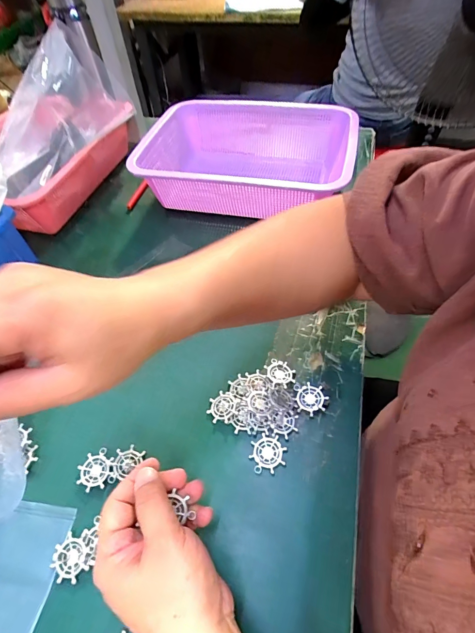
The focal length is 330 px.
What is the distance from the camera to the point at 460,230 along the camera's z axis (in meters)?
0.213

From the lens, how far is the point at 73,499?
0.947ft

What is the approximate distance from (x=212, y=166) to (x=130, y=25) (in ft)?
3.762

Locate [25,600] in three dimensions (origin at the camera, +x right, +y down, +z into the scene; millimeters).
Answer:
(-160, 215, 251)

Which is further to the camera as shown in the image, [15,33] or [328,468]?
[15,33]

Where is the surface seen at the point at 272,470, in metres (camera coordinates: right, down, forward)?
(0.030, 0.133, 0.287)

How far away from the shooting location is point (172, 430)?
1.036 feet

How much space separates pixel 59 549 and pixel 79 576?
0.026 metres

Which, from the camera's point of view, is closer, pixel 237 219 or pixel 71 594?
pixel 71 594

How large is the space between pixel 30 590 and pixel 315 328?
1.104ft

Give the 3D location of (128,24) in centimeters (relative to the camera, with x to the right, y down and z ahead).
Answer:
(-41.0, -110.0, 125.5)

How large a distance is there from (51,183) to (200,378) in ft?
1.121

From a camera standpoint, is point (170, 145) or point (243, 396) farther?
point (170, 145)

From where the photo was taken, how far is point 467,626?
153mm

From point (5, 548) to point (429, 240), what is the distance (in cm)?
40.6

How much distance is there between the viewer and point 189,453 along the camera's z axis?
30.7cm

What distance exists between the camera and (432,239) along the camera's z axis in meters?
0.225

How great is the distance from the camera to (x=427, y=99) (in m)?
0.595

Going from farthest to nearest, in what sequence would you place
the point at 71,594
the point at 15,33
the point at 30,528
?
1. the point at 15,33
2. the point at 30,528
3. the point at 71,594

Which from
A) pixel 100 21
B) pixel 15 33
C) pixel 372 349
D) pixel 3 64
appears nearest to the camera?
pixel 100 21

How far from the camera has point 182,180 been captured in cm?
43.1

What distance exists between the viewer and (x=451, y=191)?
21.4 centimetres

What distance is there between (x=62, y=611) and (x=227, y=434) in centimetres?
17.3
